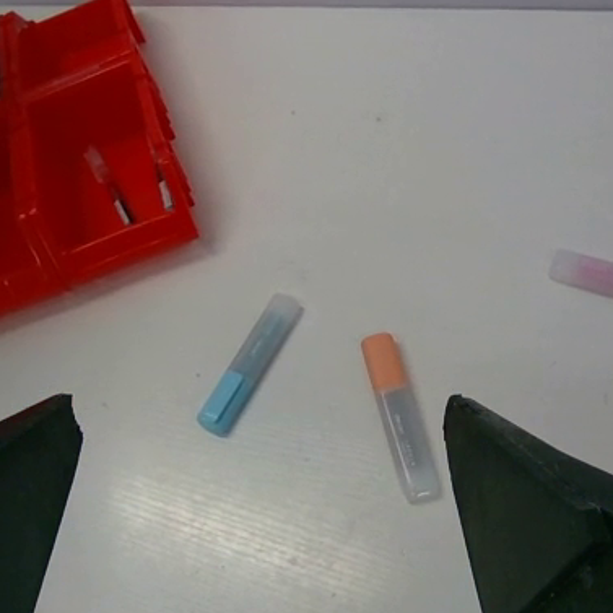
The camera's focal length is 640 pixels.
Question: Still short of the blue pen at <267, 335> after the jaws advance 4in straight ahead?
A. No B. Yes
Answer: B

